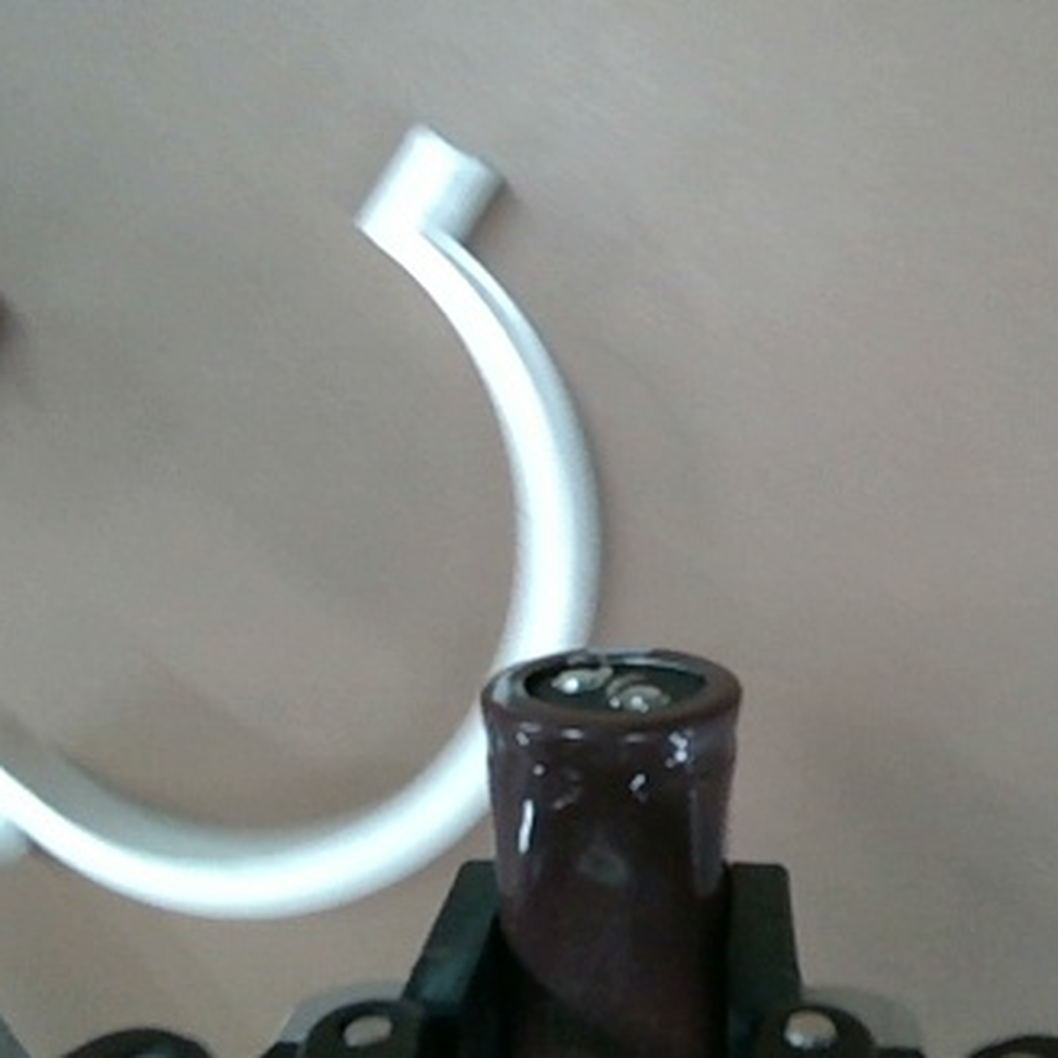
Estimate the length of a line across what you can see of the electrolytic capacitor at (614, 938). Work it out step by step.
Actual size ≈ 2.4 cm
Opposite edges: (508, 938), (724, 938)
Size in pixels = 724 - 508 = 216 px
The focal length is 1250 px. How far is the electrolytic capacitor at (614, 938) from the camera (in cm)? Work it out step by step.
Distance from the camera = focal length × actual size / size in pixels = 1250 × 2.4 / 216 = 13.9 cm
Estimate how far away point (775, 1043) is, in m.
0.116
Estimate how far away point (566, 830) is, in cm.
13.4
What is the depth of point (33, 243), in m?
0.291
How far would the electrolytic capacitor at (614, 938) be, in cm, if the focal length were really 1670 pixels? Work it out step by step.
Distance from the camera = focal length × actual size / size in pixels = 1670 × 2.4 / 216 = 18.6 cm
